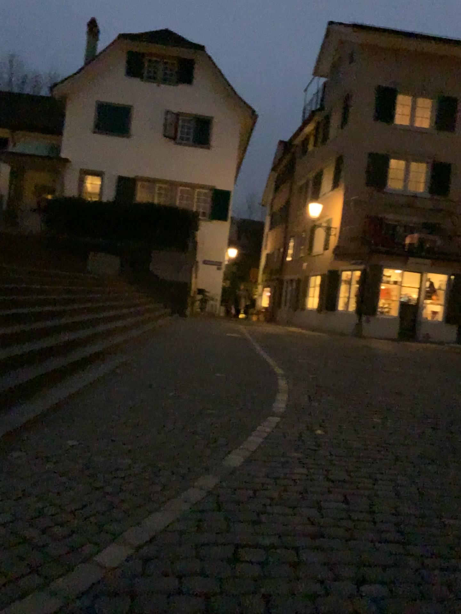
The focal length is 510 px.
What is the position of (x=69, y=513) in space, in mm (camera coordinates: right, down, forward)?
(-855, 1140, 2740)

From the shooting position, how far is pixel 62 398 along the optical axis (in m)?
4.78

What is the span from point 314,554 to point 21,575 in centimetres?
138

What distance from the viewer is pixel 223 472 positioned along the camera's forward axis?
11.9 feet

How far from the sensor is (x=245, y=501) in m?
3.16

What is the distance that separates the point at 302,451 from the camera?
167 inches

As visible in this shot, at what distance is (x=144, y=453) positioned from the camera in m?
3.77

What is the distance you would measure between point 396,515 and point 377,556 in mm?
572

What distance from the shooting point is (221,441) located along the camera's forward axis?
4.32 m

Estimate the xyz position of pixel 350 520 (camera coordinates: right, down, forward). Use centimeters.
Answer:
(71, 129, 300)

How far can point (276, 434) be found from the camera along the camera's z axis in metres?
4.67

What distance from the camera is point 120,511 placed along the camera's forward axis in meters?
2.85

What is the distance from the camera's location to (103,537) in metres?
2.57

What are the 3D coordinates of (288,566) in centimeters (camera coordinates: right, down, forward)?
(28, 128, 246)
